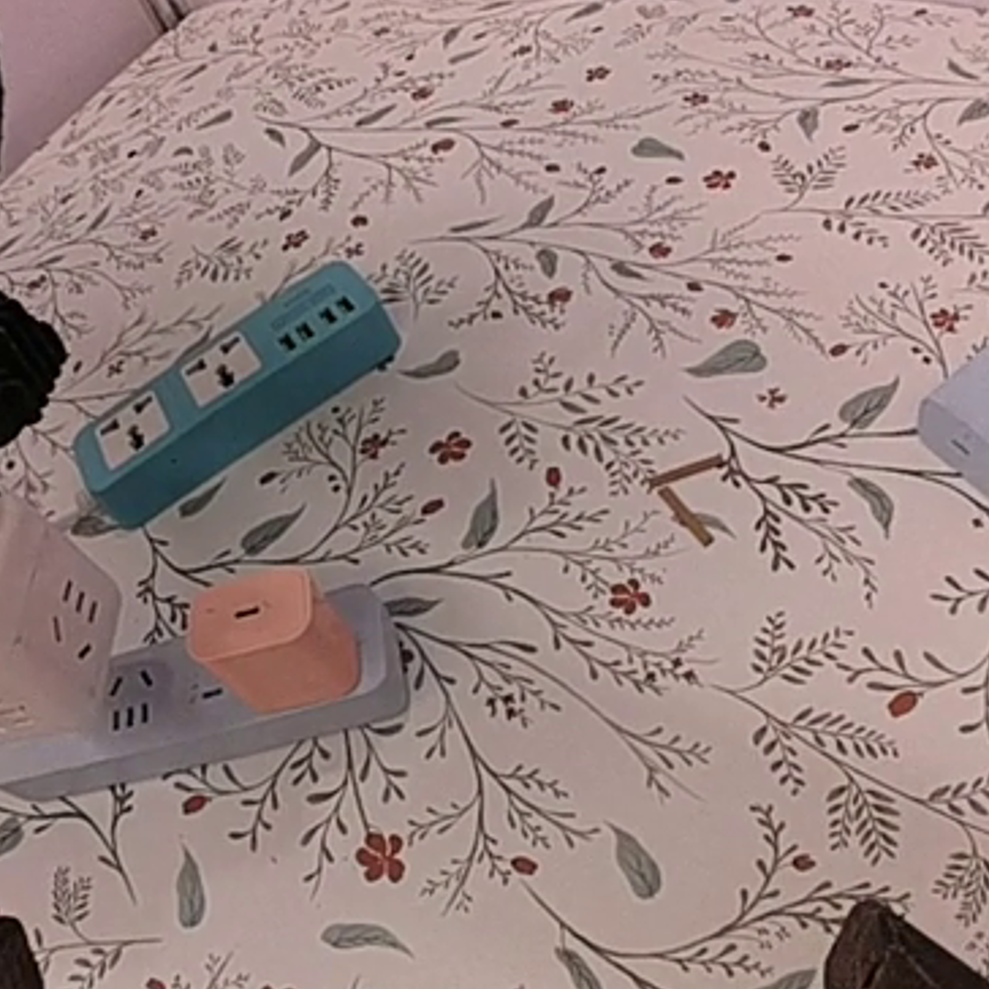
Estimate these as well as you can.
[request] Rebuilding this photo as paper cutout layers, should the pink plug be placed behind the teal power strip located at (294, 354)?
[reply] no
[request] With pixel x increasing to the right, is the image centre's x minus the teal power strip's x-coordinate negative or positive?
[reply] positive
